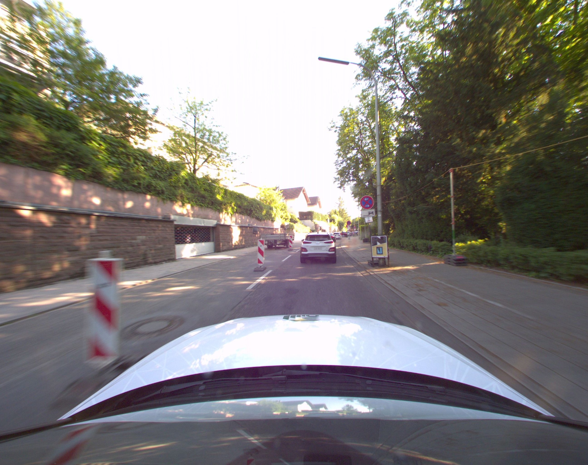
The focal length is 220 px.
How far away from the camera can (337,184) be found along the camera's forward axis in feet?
95.2

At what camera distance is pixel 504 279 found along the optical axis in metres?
5.66

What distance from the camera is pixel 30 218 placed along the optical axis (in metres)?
6.37

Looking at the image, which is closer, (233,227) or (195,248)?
(195,248)

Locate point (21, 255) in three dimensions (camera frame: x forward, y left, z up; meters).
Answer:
(6.13, 7.71, -0.65)

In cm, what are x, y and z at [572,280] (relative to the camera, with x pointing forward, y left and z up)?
(495, -618, -110)

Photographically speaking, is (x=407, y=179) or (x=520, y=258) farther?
(x=407, y=179)

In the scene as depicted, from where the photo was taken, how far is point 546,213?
19.9ft

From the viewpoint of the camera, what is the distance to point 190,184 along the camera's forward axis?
1578cm

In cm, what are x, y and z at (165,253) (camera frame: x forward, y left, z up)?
(1188, 714, -119)

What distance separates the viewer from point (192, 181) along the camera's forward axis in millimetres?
16088

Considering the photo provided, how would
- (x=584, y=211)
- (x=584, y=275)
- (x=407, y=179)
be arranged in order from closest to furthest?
1. (x=584, y=275)
2. (x=584, y=211)
3. (x=407, y=179)

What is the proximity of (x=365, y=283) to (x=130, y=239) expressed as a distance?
32.8 feet

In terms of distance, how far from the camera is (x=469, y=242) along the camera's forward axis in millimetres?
8450

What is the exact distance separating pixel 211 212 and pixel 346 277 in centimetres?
1412

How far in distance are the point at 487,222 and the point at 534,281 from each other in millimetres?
5404

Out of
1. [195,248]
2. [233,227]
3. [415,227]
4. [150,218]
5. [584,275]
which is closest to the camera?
[584,275]

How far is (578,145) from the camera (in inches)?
216

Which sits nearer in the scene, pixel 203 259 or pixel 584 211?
pixel 584 211

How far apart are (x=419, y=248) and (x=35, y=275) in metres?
15.2

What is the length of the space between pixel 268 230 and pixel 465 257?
25.8m

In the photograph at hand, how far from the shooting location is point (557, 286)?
186 inches

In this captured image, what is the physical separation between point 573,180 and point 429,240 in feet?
20.0
